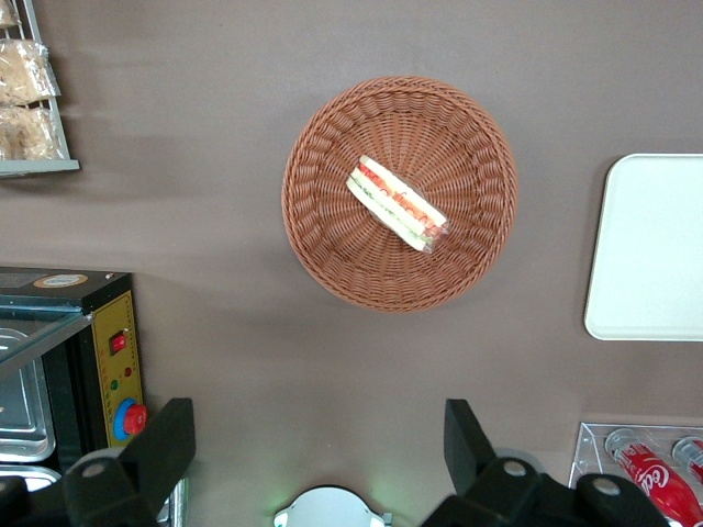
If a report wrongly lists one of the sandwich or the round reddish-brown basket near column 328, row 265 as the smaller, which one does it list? The round reddish-brown basket.
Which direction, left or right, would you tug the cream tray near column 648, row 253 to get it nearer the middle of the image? Left.
